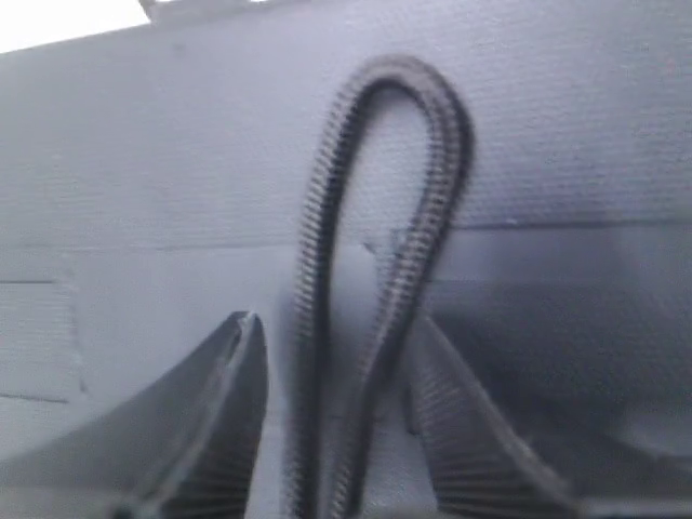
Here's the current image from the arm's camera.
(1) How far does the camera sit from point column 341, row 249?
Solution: The camera is 13.6 cm from point column 341, row 249.
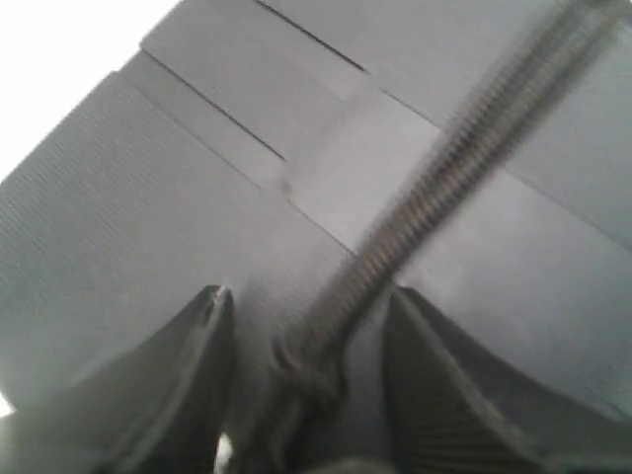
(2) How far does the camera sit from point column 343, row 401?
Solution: The camera is 13.4 cm from point column 343, row 401.
